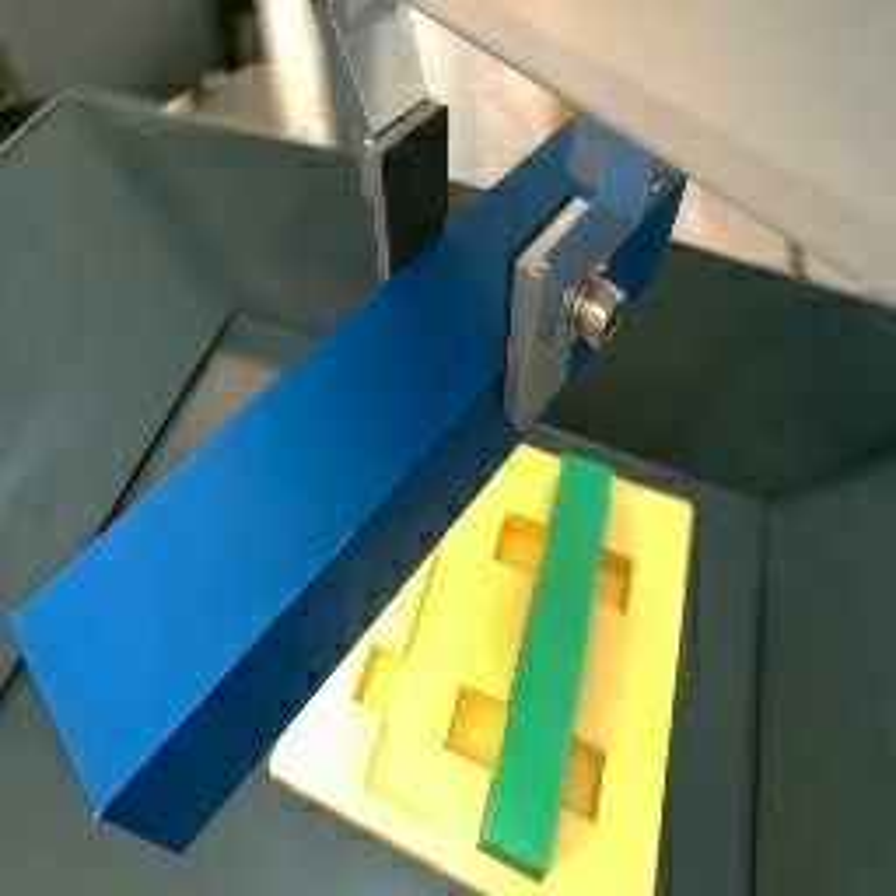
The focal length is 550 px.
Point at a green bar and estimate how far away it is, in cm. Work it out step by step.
Position in the image: (530, 775)
Endpoints: (518, 660), (580, 671)
Size in the image = √((580 - 518)² + (671 - 660)²) = 63 px
Physical size ≈ 3.7 cm
Distance from the camera = focal length · physical size / size in the image = 550 · 3.7 / 63 = 32.3 cm
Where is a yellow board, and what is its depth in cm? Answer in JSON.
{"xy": [404, 743], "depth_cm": 34.3}
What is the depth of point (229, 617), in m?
0.115
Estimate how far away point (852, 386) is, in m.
0.381
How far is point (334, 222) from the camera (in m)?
0.482
